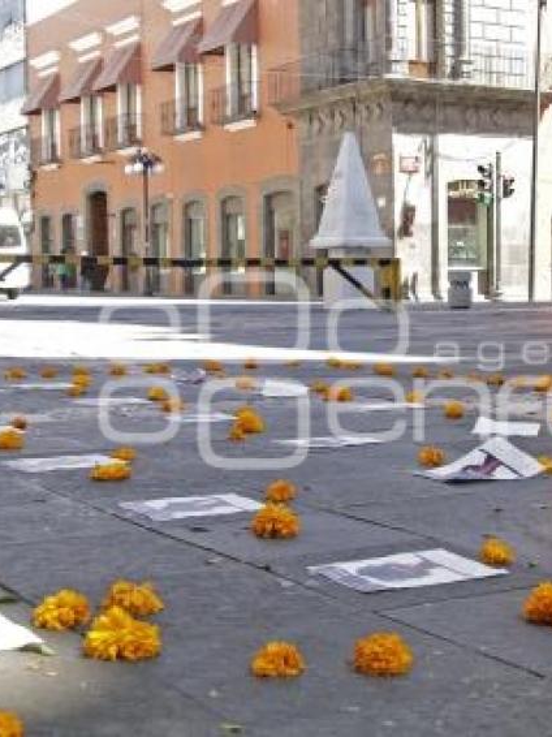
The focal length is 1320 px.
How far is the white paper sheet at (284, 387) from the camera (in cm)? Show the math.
Edge pixels: (260, 387), (308, 390)
Physical span ≈ 31.4 cm
Span in the image = √((308 − 260)² + (390 − 387)²) = 48 px
Depth = focal length × physical span / span in the image = 1320 × 31.4 / 48 = 863.5 cm
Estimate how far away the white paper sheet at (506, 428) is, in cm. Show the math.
Edge pixels: (473, 425), (539, 432)
Physical span ≈ 30.9 cm
Span in the image = √((539 − 473)² + (432 − 425)²) = 66 px
Depth = focal length × physical span / span in the image = 1320 × 30.9 / 66 = 618.0 cm
